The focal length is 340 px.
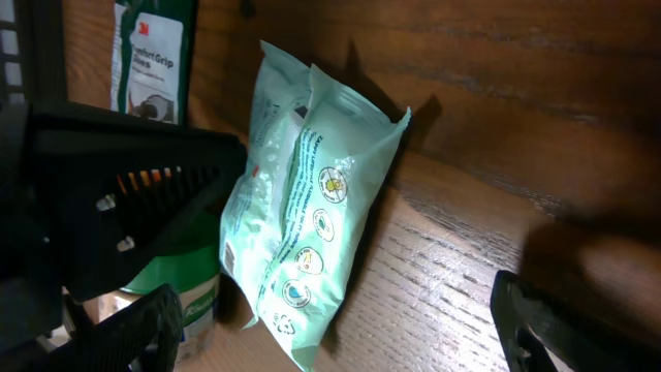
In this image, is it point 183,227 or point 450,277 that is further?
point 183,227

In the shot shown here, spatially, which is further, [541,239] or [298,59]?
[298,59]

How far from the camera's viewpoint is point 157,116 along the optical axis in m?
0.237

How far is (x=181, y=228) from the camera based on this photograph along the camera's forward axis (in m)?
0.152

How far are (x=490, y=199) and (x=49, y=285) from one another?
15.2cm

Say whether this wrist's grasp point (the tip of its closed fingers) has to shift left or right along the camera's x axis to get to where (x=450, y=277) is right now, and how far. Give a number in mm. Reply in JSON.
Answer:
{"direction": "right", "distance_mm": 43}

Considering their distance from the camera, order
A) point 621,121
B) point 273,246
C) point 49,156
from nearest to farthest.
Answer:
point 621,121 → point 49,156 → point 273,246

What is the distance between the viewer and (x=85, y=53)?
0.378m

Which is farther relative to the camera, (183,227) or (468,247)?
(183,227)

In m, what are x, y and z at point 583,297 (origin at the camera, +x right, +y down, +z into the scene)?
(0.070, 0.031, 0.091)

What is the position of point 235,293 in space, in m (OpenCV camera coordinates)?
(-0.059, 0.070, 0.215)

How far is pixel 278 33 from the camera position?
0.525 ft

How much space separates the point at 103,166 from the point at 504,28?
13.6cm

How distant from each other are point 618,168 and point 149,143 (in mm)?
149

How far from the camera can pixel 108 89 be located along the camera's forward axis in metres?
0.335

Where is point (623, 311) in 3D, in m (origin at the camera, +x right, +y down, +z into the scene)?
(0.076, 0.033, 0.086)

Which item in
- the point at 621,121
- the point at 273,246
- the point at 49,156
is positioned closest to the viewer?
the point at 621,121

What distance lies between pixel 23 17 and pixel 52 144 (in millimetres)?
434

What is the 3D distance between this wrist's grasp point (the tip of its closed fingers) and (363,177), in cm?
4.3

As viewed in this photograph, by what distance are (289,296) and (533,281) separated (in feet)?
0.306

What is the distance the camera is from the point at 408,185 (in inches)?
4.84

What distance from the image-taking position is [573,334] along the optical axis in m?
0.064

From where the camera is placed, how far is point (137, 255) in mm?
139

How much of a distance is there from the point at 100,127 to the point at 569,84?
0.525 ft

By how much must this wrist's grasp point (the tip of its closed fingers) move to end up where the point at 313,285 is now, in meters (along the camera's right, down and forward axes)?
(-0.006, 0.007, 0.046)

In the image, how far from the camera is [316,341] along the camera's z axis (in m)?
0.151

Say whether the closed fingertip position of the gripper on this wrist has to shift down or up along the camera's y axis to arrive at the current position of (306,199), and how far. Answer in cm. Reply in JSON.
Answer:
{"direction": "up", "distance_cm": 2.9}
